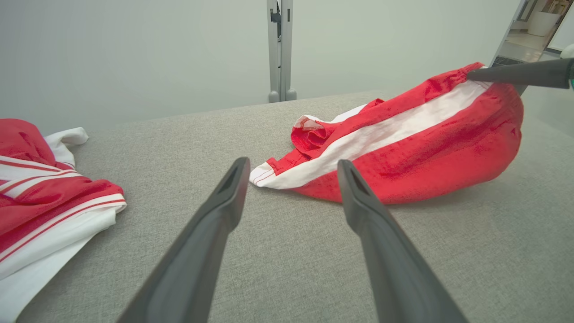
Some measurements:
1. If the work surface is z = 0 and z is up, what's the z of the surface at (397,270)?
14.3 cm
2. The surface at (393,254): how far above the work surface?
14.2 cm
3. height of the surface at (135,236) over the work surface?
0.0 cm
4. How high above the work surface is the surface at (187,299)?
14.1 cm
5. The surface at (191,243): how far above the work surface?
14.1 cm
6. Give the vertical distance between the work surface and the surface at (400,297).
14.3 cm
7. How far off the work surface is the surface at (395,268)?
14.3 cm
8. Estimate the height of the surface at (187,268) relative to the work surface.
14.2 cm
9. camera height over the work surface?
20.4 cm
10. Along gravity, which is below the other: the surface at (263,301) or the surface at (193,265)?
the surface at (263,301)
